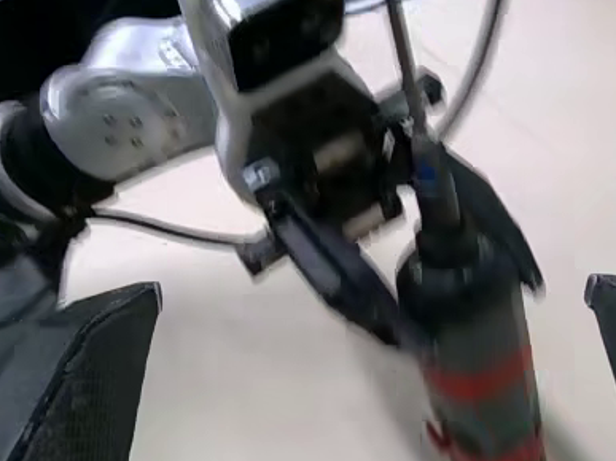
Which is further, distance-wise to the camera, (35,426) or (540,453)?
(540,453)

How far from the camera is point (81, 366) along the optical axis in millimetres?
71

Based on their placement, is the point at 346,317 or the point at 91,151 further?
the point at 91,151

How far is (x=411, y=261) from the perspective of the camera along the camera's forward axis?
0.170 meters

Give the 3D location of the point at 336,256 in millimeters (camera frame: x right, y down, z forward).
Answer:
(8, 8, 185)

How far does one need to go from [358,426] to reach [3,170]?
0.690 ft

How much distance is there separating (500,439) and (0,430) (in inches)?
6.37

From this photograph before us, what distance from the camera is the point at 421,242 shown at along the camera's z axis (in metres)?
0.164

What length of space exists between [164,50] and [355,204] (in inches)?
4.45

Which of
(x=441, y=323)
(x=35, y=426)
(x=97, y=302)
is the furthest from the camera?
(x=441, y=323)

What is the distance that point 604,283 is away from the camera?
100 mm

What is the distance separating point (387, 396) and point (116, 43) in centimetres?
20.6

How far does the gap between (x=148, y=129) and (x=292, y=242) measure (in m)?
0.119

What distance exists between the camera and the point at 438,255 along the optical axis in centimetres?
16.1

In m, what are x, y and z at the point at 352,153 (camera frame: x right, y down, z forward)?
(0.015, -0.026, 0.214)

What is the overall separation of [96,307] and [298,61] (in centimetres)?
12.7

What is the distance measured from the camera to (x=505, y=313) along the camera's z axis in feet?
0.545

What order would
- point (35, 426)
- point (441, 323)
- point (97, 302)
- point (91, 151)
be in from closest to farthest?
point (35, 426)
point (97, 302)
point (441, 323)
point (91, 151)

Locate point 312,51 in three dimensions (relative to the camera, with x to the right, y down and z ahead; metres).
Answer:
(0.001, -0.055, 0.192)

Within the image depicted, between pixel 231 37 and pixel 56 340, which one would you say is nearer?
pixel 56 340

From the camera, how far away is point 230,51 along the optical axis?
17.7 cm

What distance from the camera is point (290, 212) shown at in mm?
204

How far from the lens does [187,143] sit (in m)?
0.290
